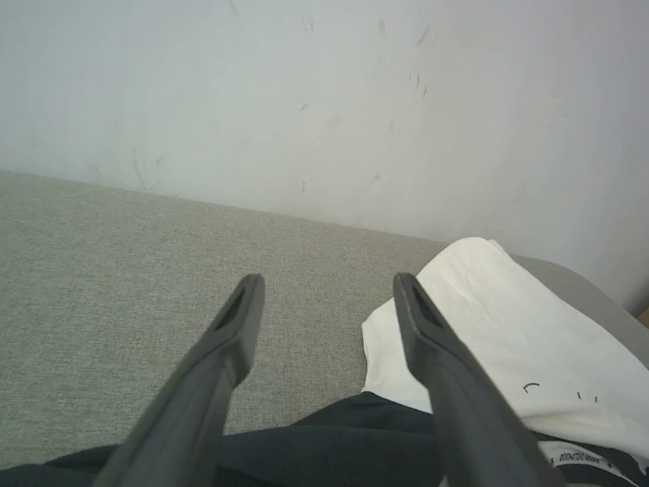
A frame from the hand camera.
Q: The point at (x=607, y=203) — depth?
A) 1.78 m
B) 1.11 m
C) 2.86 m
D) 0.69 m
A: D
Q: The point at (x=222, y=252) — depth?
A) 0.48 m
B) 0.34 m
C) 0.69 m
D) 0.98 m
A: B
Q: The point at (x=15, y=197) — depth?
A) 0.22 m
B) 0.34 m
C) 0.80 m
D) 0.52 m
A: B
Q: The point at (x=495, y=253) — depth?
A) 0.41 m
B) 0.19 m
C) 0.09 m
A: A
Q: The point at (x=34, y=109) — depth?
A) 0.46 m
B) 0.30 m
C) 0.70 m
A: A
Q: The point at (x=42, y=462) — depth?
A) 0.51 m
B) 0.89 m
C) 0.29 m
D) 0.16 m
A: D
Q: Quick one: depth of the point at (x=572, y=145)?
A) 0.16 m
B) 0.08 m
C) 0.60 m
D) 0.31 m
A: C
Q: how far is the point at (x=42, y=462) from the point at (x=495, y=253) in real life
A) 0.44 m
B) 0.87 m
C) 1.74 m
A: A
